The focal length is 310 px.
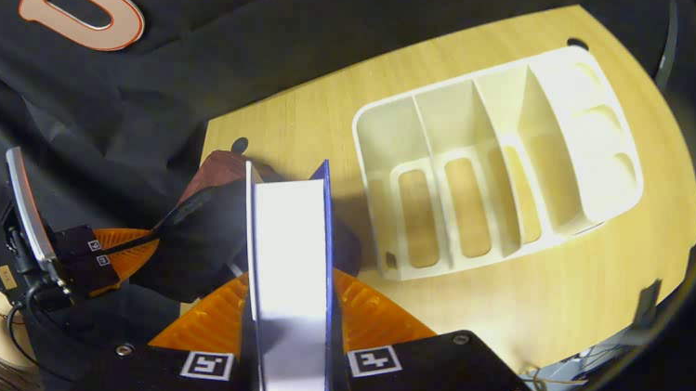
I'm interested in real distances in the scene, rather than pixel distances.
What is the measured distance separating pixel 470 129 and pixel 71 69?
0.79m

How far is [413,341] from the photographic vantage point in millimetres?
83

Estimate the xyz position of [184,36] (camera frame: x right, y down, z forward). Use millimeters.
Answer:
(-293, -333, 416)

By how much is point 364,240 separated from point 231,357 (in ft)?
1.48

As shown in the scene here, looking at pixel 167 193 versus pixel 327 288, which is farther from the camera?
pixel 167 193

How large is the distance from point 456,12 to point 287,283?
61.0cm

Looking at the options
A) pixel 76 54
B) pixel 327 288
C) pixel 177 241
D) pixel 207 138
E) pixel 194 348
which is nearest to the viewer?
pixel 194 348

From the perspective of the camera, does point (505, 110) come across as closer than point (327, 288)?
No

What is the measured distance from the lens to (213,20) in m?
0.39

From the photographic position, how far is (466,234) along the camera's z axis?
0.45 meters

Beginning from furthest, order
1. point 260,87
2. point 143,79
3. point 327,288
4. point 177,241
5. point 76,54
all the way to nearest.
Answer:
point 260,87 → point 143,79 → point 76,54 → point 177,241 → point 327,288

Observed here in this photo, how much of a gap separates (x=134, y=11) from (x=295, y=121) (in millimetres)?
452

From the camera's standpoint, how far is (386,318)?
104 millimetres

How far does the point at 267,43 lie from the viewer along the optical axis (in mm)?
488

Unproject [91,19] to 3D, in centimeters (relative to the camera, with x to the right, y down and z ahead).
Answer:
(-44.0, -34.5, 28.6)

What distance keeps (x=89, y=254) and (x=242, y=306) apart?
20.7 centimetres

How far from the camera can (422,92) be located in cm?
33.8

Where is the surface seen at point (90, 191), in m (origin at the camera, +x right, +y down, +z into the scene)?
(-0.841, 0.024, 0.721)

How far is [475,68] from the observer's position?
0.53 m

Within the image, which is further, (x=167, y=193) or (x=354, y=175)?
(x=167, y=193)

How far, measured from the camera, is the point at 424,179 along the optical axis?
500 millimetres

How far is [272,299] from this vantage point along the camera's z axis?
0.11 m

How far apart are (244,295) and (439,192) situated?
1.358 feet
